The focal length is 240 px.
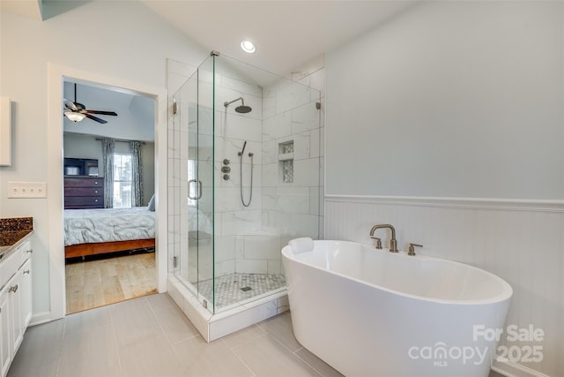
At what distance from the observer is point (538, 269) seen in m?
1.32

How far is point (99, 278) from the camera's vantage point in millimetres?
2963

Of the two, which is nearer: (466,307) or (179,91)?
(466,307)

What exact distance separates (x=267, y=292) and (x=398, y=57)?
235 centimetres

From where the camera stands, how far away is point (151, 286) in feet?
9.00

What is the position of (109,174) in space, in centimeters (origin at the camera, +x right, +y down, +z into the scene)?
(-461, -38, 637)

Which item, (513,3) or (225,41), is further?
(225,41)

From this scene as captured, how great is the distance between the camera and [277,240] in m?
2.84

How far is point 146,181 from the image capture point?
22.7ft

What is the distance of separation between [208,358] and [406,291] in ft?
4.84

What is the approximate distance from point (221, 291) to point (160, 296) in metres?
0.73

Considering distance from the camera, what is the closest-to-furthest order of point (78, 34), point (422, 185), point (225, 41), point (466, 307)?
point (466, 307) → point (422, 185) → point (78, 34) → point (225, 41)

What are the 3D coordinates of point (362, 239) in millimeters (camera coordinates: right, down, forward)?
(742, 470, 2189)

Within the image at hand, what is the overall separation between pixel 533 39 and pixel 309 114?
5.85ft

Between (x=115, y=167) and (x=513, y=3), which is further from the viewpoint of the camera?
(x=115, y=167)

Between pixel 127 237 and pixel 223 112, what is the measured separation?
8.61ft

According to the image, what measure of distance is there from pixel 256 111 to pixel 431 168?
230 cm

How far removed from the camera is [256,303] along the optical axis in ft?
6.61

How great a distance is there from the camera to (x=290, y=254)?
6.08 ft

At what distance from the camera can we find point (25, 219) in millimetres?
1884

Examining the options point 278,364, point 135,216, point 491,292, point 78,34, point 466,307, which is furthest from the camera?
point 135,216

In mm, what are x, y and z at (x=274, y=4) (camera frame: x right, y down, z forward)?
(-68, -1666, 2162)

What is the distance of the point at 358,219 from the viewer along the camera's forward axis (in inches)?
87.7
